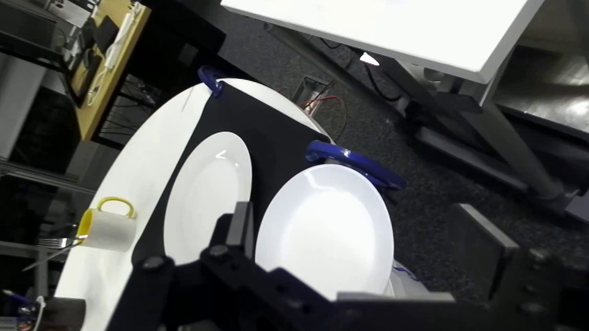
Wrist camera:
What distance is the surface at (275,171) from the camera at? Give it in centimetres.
49.8 centimetres, roughly.
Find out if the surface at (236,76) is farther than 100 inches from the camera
No.
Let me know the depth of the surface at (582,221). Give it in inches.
About 31.7 inches.
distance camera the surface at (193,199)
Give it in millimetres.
603 millimetres, roughly.
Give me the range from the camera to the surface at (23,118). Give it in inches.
Depth: 144.5 inches.
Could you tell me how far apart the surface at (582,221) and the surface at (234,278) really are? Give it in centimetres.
roughly 96.0 centimetres
